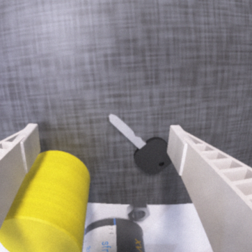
> How close are the fingertips to the nut at (140, 214), distance-wise (centimeters)? Round it.
8 cm
> The key at (145, 150) - right of the hand or not? Answer yes or no.
yes
> What is the vertical displacement of the key at (145, 150) from the gripper axis in the end effector's frame (centimeters)? Round it.
down by 1 cm
> From the tips of the fingers, how far forward along the approach axis is the key at (145, 150) (centimeters)? Round it.
1 cm
